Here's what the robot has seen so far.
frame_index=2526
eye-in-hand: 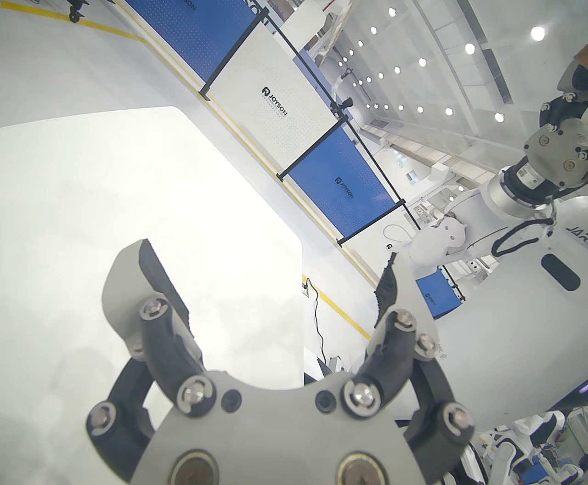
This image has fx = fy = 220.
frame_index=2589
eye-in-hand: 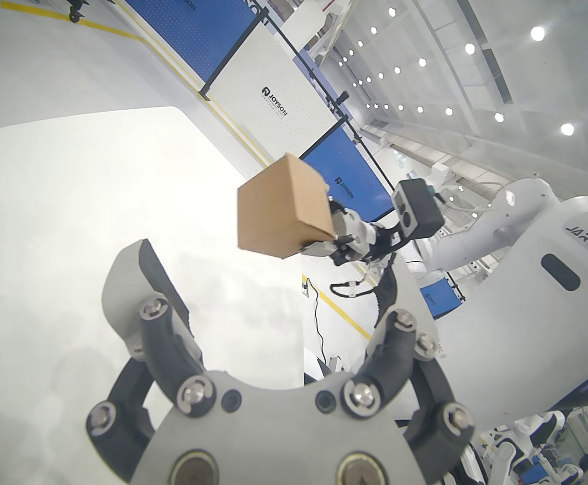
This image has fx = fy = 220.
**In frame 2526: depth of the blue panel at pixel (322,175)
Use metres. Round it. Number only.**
3.1

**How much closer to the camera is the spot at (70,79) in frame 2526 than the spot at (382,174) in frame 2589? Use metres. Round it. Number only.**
1.8

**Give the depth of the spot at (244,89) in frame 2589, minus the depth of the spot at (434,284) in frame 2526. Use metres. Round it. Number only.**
-1.2

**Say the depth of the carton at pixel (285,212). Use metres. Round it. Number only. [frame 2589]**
0.2

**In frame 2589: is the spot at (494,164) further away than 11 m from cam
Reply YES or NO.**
NO

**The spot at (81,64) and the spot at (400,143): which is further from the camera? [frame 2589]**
spot at (400,143)

